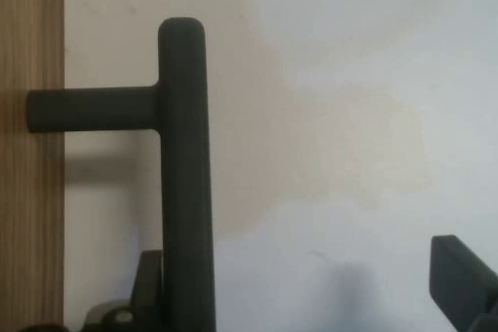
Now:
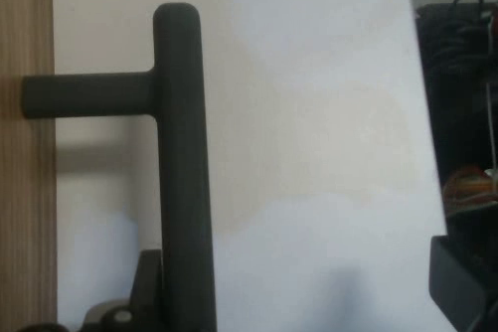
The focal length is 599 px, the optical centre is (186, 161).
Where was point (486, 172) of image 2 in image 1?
out of view
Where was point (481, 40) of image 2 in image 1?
out of view
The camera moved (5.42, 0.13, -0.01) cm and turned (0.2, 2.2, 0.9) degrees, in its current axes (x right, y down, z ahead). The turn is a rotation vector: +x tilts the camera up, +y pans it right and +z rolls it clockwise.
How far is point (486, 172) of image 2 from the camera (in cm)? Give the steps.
Match in image 1: out of view, so can't triangulate
Depth by eye ≈ 55.1 cm
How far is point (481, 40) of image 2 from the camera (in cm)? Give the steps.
Match in image 1: out of view, so can't triangulate
Depth by eye ≈ 63.7 cm
